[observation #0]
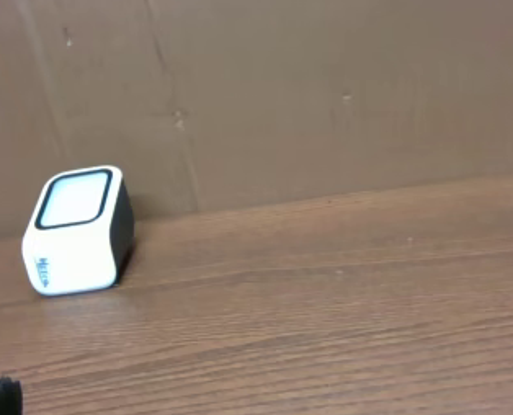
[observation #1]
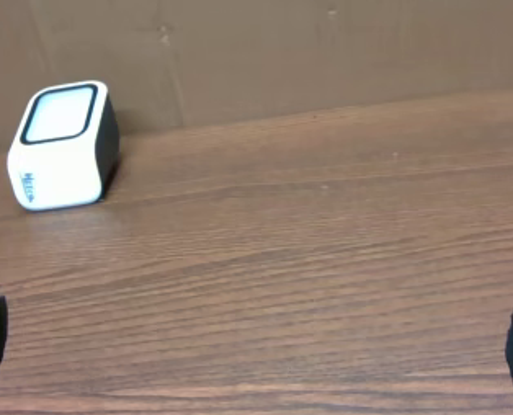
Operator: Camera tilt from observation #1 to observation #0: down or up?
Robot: up
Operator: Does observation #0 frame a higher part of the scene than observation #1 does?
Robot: yes
